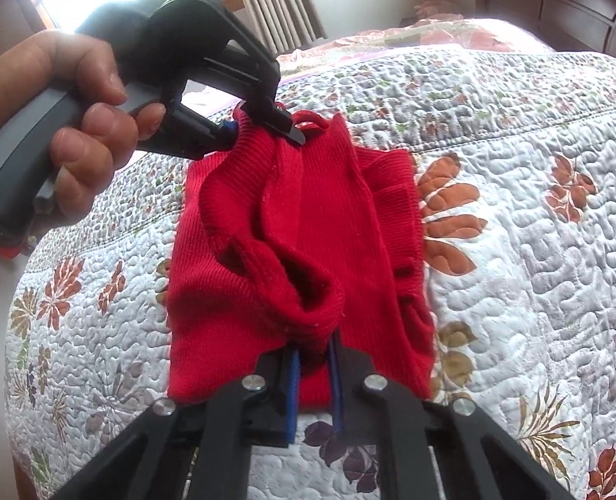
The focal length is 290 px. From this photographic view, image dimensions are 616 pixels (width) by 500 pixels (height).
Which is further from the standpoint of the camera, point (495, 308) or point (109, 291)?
point (109, 291)

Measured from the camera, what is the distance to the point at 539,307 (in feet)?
0.551

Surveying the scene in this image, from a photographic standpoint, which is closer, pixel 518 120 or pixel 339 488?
pixel 339 488

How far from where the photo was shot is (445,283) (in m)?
0.207

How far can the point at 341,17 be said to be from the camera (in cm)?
123.5

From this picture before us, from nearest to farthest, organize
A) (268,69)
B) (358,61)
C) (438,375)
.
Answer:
(268,69) < (438,375) < (358,61)

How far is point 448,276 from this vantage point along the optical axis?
0.684 feet

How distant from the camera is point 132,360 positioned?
0.263 metres

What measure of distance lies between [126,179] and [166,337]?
12.70 inches

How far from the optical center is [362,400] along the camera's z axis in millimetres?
74

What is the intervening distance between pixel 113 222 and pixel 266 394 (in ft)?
1.482

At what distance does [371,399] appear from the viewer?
0.072 m

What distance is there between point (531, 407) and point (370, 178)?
23.9 centimetres

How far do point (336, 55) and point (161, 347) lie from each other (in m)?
1.145

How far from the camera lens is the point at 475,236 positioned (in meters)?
0.217

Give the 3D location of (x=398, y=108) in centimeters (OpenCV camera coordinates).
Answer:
(10.4, -16.7, 29.2)

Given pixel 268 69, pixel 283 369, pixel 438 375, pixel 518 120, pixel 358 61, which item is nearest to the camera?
pixel 283 369

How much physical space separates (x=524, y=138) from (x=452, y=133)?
9.0 cm

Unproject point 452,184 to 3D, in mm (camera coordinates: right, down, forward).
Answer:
(142, -65, 250)

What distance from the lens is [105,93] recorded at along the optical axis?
0.240ft

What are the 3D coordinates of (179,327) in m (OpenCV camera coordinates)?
(-0.110, 0.066, 0.219)

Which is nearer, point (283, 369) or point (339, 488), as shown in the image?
point (283, 369)

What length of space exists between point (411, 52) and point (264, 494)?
1.715 ft
